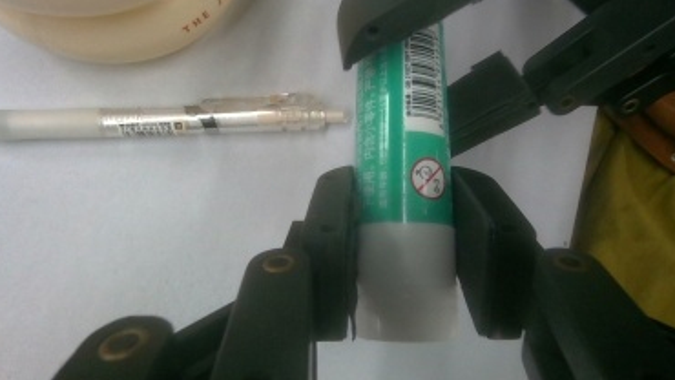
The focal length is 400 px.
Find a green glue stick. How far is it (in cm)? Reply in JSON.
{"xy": [405, 276], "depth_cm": 7.8}
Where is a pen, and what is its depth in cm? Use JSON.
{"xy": [285, 112], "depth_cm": 16.4}
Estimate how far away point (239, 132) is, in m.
0.17
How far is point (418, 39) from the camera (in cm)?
9.2
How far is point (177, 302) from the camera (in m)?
0.15
